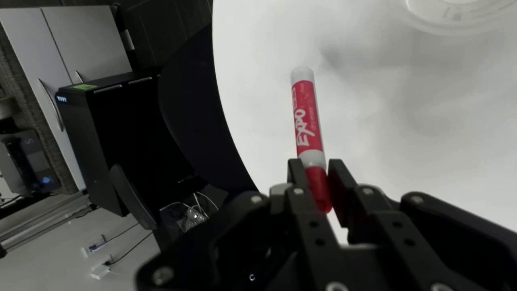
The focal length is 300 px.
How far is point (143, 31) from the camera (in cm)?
139.5
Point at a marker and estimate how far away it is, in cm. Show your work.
Location: (307, 114)
Endpoints: (295, 142), (321, 138)
Span in the image = √((321 - 295)² + (142 - 138)²) = 26 px
Physical span ≈ 1.6 cm
Distance from the camera = focal length × physical span / span in the image = 300 × 1.6 / 26 = 18.5 cm
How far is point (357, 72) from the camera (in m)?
0.302
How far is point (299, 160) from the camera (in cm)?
16.2
